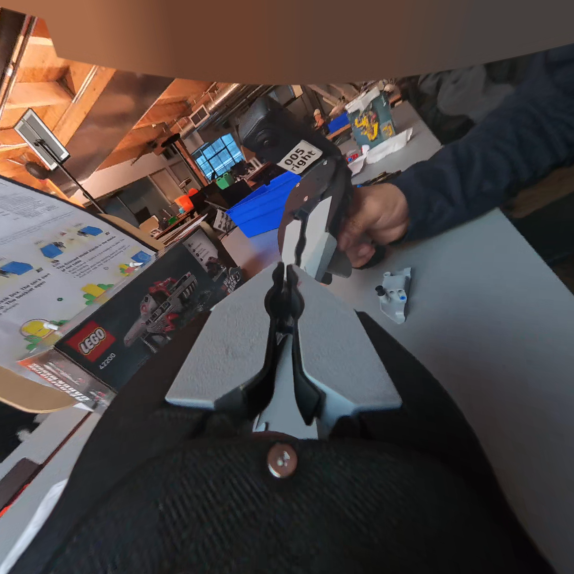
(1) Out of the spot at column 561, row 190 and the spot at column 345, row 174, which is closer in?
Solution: The spot at column 345, row 174.
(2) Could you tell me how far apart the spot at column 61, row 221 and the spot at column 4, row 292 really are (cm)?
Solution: 17.3 centimetres.
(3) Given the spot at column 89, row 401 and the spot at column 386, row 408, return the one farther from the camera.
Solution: The spot at column 89, row 401.
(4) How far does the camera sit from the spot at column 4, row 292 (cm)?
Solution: 33.0 centimetres.
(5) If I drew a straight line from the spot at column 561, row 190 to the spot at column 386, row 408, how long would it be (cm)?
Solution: 47.7 centimetres.
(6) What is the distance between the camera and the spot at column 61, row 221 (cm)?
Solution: 44.5 centimetres.
